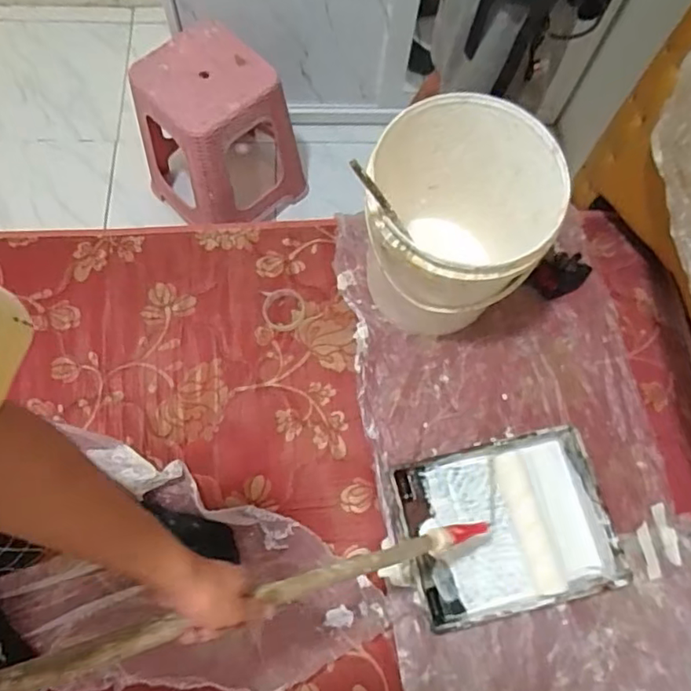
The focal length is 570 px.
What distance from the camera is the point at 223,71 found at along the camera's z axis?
129.9 centimetres

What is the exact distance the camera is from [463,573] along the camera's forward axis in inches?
38.08

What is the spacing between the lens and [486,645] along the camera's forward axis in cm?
95.7

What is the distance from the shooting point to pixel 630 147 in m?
1.06

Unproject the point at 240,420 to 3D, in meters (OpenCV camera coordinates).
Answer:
(-0.203, 0.145, 1.098)

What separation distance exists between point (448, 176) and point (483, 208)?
9.0 centimetres

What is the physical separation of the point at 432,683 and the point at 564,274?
2.657 ft

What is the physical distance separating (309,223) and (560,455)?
67.9 centimetres

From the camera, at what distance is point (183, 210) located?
58.84 inches

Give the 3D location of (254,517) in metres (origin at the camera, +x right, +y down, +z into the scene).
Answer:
(-0.168, 0.314, 1.041)

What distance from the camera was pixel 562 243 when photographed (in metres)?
1.20

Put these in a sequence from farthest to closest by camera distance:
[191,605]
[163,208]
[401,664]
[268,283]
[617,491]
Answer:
[163,208]
[268,283]
[617,491]
[401,664]
[191,605]

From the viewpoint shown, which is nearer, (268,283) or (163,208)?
(268,283)

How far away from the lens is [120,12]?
176.9cm

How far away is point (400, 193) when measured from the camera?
114.3 centimetres

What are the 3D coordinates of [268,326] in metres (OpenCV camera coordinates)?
(-0.155, -0.038, 1.136)

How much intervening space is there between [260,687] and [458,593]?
0.35 metres

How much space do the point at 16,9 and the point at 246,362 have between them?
1.42m

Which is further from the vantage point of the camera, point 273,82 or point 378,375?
point 273,82

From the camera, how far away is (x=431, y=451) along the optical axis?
1.06 metres

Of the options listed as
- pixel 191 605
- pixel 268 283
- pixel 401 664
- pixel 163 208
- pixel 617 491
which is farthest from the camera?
pixel 163 208

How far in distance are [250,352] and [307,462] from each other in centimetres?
24.3
